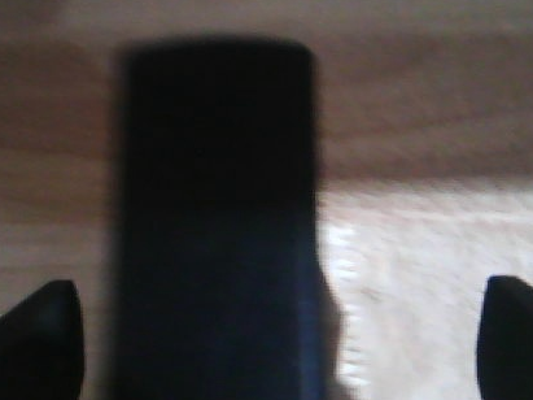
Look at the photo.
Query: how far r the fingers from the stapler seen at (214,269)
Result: 16 millimeters
